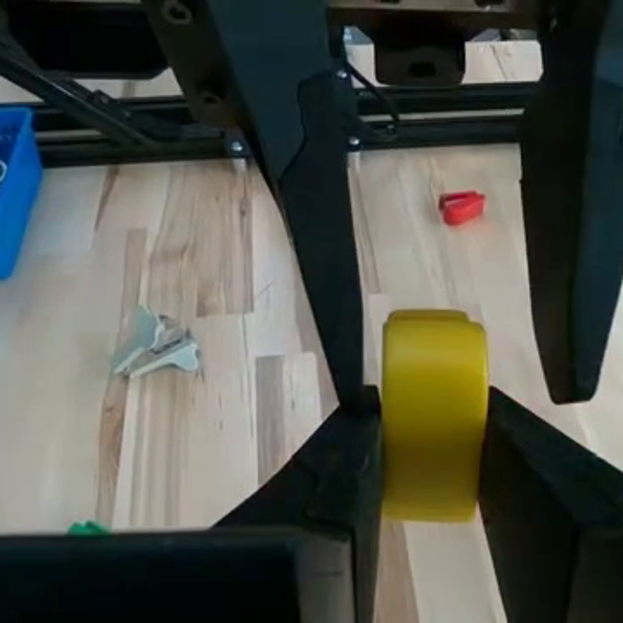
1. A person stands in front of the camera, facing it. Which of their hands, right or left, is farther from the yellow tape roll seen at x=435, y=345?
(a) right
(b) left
(a)
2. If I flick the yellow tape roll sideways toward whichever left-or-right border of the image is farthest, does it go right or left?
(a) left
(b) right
(a)
